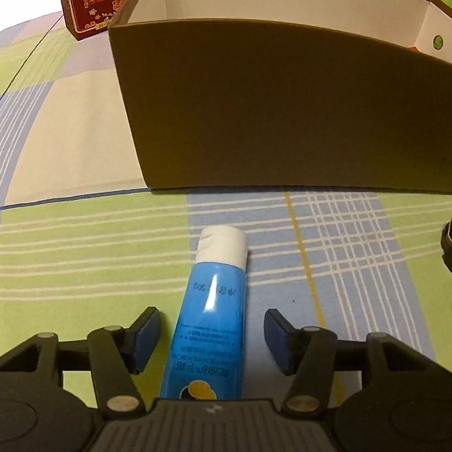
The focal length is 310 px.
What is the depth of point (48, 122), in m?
0.244
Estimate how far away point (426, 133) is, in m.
0.152
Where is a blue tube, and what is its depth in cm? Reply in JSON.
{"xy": [210, 328], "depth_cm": 13.8}
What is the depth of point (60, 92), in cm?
26.5
